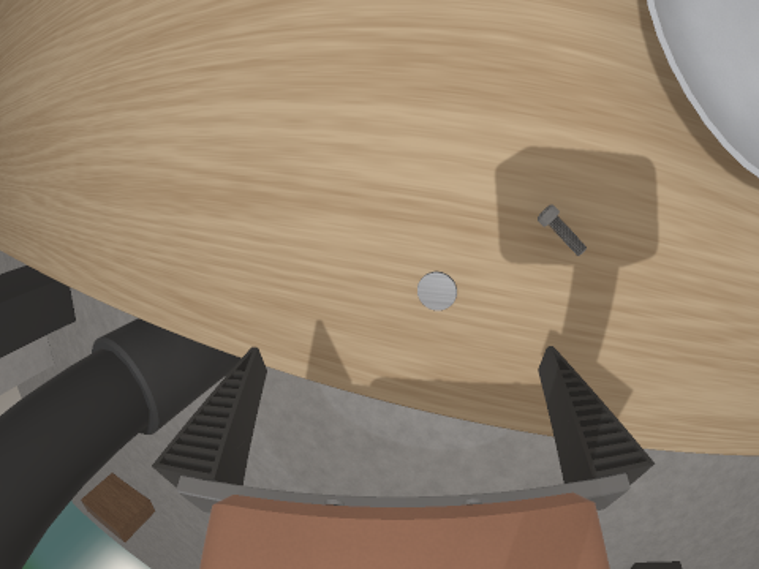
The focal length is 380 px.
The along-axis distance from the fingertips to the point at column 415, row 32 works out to 8.9 cm.
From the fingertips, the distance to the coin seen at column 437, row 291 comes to 4.3 cm.
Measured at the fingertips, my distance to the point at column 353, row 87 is 12.0 cm.
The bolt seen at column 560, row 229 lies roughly 8.2 cm from the fingertips.
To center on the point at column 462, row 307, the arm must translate right.
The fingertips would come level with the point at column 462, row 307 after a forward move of 3.6 cm.
